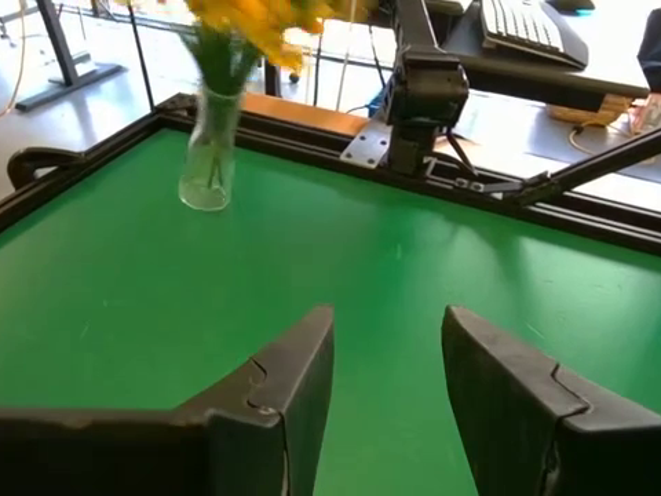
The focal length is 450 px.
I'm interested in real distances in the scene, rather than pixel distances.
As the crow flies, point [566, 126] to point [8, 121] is 336cm.
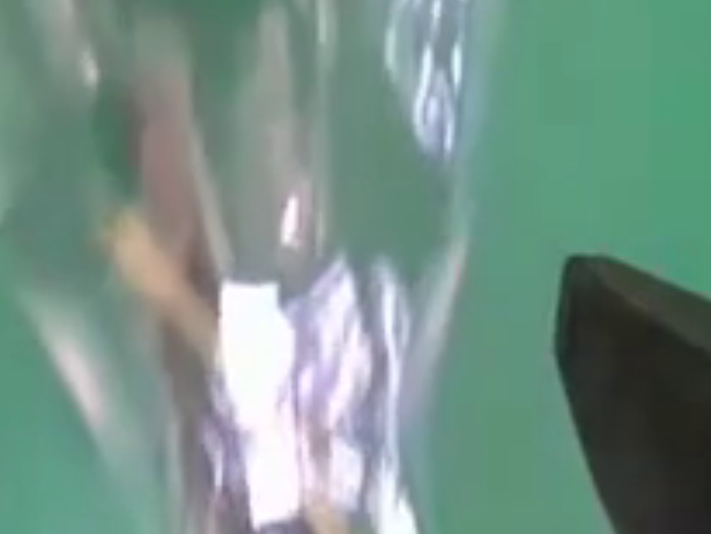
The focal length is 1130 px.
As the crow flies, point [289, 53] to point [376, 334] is 5cm.
